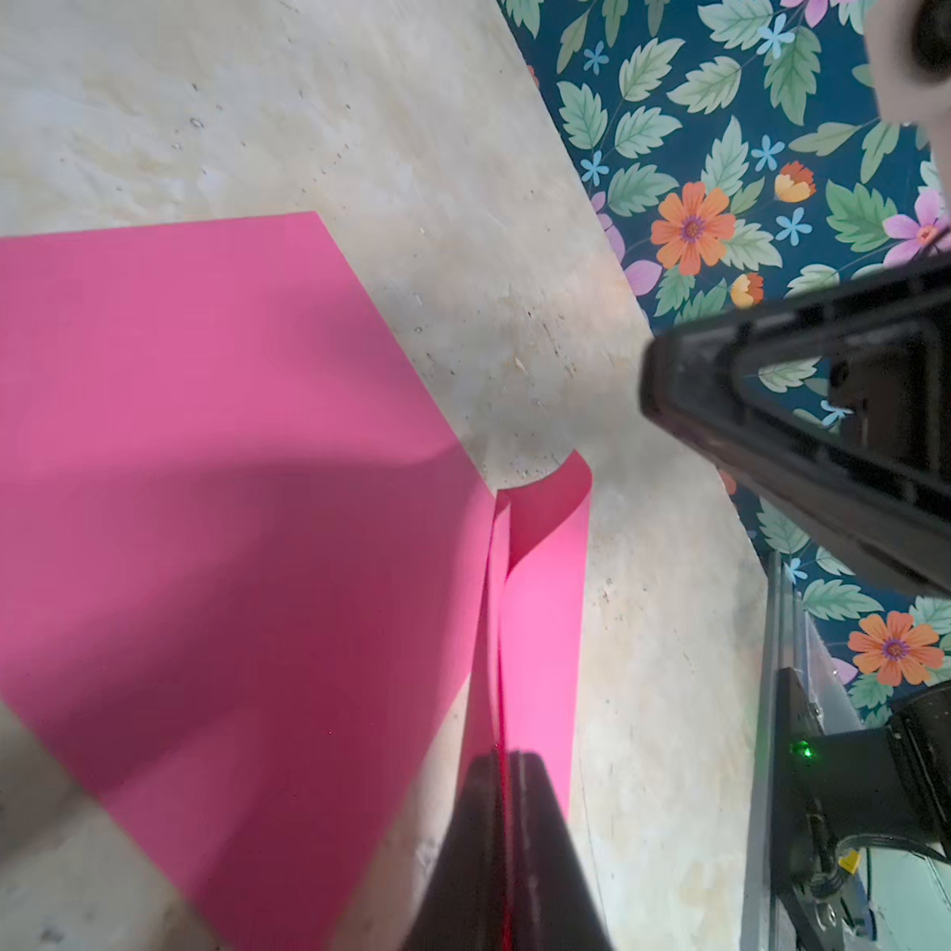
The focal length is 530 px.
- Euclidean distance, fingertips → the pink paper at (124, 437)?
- About 102 millimetres.
